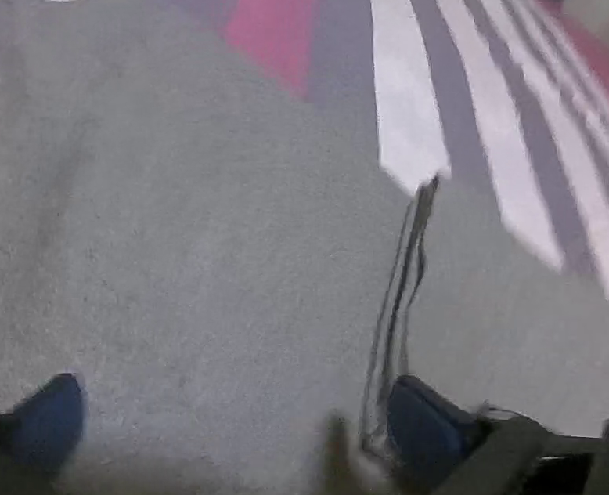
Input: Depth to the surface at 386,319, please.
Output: 24.2 centimetres.
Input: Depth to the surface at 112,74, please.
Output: 24.2 centimetres.
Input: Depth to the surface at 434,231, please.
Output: 30.2 centimetres.
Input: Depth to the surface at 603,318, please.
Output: 36.0 centimetres.
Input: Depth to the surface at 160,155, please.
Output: 22.9 centimetres.
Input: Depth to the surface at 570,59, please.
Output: 84.9 centimetres.
